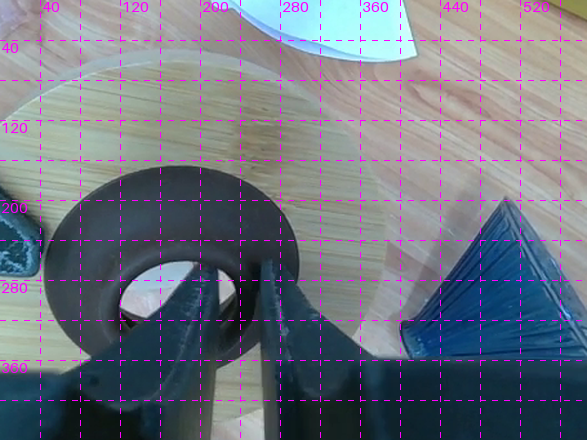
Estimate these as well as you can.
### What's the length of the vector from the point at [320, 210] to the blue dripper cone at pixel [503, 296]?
Approximately 15.4 cm

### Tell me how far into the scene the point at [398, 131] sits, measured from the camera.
Approximately 32.8 cm

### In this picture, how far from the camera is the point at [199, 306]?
Approximately 10.7 cm

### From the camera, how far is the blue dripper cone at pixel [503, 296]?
Approximately 26.6 cm

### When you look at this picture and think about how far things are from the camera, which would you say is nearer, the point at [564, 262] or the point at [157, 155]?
The point at [157, 155]

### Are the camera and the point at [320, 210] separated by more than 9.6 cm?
Yep

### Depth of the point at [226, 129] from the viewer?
Approximately 13.0 cm

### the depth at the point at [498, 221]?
Approximately 27.8 cm

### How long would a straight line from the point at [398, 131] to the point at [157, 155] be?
Approximately 22.1 cm

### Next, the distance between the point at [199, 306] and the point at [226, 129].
Approximately 4.5 cm

